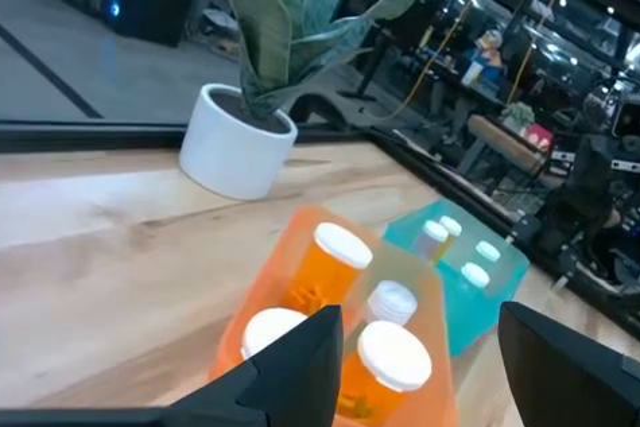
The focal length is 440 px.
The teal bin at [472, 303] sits 0.38 metres from the camera.
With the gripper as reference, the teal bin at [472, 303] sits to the right.
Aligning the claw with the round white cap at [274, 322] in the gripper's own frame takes 0.06 metres to the left and 0.06 metres down.
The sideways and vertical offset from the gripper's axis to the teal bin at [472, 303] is 0.07 metres to the right and 0.12 metres down.
